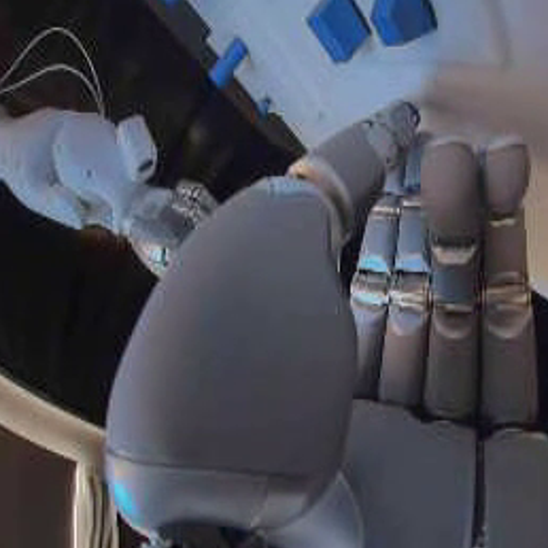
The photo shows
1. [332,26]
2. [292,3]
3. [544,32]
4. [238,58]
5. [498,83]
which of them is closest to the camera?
[544,32]

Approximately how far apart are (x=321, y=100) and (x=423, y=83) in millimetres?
114

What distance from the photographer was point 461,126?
0.10 metres

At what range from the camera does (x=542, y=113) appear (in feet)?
0.20

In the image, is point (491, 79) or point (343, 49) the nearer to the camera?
point (491, 79)

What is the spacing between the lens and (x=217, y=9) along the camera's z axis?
0.21 m

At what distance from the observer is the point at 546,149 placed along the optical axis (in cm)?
6.9

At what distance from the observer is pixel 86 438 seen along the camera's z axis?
1.50 meters

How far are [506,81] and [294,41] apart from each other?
0.436ft

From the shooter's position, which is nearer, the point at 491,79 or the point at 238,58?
the point at 491,79

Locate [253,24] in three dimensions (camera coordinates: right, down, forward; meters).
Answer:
(-0.020, -0.146, 0.179)

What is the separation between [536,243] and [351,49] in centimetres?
13.3

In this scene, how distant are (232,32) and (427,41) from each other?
0.676 feet

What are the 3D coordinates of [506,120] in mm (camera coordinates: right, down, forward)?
(86, -45, 77)

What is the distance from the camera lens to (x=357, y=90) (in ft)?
0.49

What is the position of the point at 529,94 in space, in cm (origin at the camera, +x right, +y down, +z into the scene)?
(8.2, -4.5, 6.0)

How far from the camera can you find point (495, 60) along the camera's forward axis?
0.190 ft

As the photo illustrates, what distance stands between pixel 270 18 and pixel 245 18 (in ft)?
0.13

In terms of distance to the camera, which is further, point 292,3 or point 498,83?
point 292,3

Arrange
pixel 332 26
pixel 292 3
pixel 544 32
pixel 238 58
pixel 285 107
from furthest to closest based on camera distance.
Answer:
pixel 285 107
pixel 238 58
pixel 292 3
pixel 332 26
pixel 544 32

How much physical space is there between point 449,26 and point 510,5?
2.1 cm

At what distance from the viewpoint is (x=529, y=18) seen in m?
0.04

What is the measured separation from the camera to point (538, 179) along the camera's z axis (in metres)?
0.08
